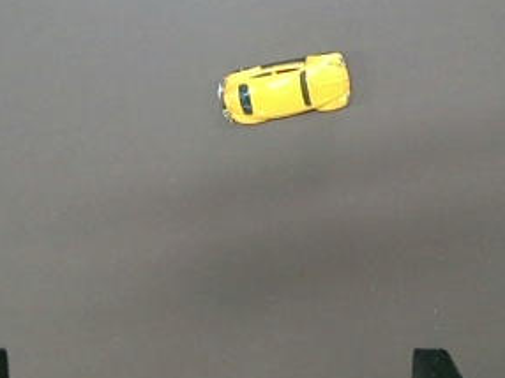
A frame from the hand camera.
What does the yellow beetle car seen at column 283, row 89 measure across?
About 0.043 meters, judging by the image.

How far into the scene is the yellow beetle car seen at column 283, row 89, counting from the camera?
0.553 meters from the camera.

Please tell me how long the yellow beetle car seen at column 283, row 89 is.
My estimate is 0.106 meters.

